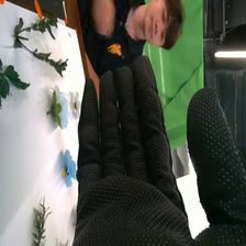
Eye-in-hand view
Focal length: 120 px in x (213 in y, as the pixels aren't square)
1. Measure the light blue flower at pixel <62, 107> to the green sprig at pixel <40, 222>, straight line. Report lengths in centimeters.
11.5 centimeters
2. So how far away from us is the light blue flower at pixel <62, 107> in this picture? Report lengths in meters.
0.239 meters
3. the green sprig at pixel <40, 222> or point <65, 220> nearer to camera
The green sprig at pixel <40, 222>
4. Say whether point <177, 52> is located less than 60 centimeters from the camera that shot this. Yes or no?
No
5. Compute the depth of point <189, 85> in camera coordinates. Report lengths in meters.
1.354 meters
